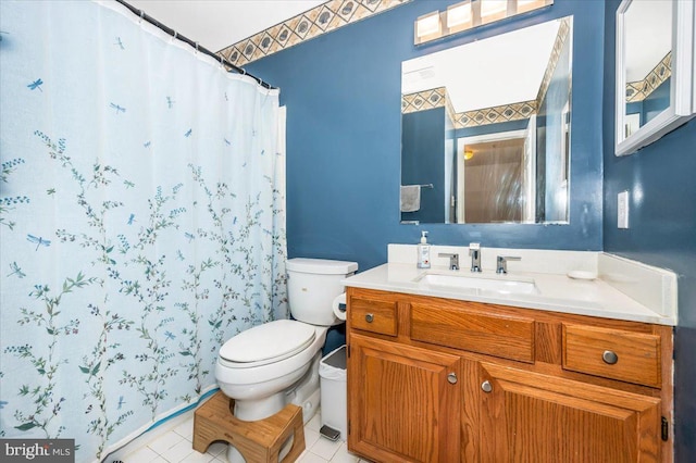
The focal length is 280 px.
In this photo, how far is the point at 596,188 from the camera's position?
1.15 metres

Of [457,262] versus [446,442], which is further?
[457,262]

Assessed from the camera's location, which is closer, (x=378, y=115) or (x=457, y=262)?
(x=457, y=262)

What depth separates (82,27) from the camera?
1030mm

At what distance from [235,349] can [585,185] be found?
5.40ft

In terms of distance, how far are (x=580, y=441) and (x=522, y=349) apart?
0.86ft

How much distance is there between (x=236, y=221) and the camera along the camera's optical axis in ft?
5.41

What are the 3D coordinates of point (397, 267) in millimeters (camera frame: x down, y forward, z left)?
(182, 1405, -247)

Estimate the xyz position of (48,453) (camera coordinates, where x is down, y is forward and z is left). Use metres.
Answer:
(0.79, 1.00, 1.07)

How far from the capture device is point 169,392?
1350mm

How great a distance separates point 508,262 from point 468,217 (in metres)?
0.27

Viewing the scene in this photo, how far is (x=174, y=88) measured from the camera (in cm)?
134

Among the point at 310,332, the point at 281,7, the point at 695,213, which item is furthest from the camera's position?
the point at 281,7

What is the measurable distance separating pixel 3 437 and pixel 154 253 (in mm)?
713

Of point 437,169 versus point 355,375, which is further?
point 437,169

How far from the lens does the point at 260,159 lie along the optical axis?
179 cm

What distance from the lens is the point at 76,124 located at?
1.03 metres

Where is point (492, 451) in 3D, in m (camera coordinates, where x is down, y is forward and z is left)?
(0.69, 0.88, -0.45)

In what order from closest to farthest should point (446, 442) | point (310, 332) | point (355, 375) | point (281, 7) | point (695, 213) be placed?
point (695, 213), point (446, 442), point (355, 375), point (310, 332), point (281, 7)

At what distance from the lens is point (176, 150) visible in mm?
1356

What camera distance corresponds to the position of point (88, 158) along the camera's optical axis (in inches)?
41.9

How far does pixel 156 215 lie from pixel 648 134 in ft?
5.76

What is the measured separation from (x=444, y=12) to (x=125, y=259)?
1.88m
